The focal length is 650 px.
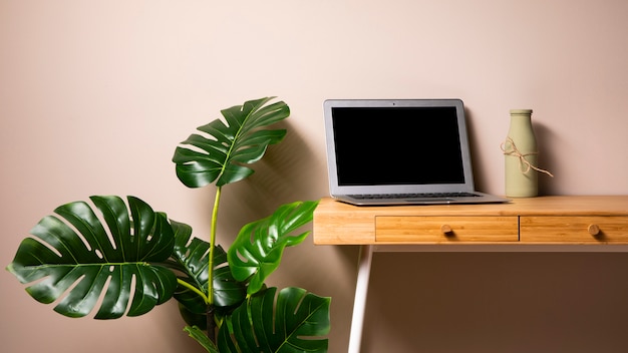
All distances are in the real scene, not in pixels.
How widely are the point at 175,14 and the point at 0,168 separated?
2.43ft

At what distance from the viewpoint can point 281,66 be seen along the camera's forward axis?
1.99 metres

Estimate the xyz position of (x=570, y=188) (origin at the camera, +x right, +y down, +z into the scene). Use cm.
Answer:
(77, 3, 196)

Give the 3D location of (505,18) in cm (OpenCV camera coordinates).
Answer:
(57, -48, 195)

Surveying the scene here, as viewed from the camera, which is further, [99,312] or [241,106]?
[241,106]

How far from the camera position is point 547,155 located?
6.43 ft

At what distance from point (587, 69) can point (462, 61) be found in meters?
0.37

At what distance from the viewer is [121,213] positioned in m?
1.59

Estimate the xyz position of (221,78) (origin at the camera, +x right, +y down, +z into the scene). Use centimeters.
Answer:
(-29, -30, 200)

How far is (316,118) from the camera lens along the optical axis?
78.5 inches

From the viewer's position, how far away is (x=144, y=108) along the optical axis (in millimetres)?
2027

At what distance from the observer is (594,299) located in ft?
6.40

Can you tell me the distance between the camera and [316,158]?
2014 millimetres

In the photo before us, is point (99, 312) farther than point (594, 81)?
No

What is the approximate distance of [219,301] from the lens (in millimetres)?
1738

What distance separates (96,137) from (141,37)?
346mm

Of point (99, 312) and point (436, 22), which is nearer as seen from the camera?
point (99, 312)

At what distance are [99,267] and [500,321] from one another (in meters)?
1.18

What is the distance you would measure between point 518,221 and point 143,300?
90 cm

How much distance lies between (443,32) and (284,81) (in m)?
0.51

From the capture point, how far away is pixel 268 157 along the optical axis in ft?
6.66
